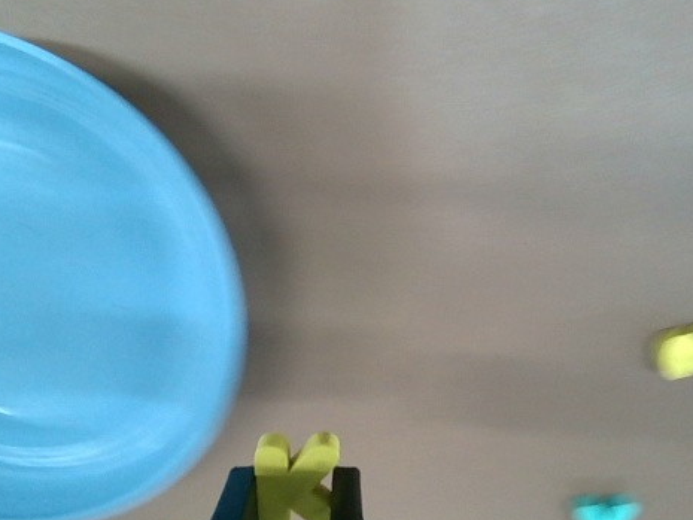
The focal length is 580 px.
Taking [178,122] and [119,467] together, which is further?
[119,467]

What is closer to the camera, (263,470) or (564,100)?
(263,470)

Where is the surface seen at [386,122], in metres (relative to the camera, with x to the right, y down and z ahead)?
(0.014, -0.049, 0.212)

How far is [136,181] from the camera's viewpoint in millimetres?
210

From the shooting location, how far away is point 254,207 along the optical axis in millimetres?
221

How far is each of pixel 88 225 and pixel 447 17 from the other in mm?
151

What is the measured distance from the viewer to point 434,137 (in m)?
0.213

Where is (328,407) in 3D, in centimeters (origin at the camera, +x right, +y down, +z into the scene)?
(-0.8, 6.4, 24.8)

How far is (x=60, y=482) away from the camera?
0.796 feet

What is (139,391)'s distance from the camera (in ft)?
0.779

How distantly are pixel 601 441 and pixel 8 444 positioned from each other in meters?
0.261

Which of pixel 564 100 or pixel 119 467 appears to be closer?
pixel 564 100

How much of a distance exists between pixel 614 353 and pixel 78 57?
237mm

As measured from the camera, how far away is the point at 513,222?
22.3cm

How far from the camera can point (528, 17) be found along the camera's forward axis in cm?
20.1

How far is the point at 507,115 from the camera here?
21.1cm

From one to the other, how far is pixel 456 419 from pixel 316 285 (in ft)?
0.283

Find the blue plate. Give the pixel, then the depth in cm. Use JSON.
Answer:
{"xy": [15, 277], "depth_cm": 22.4}
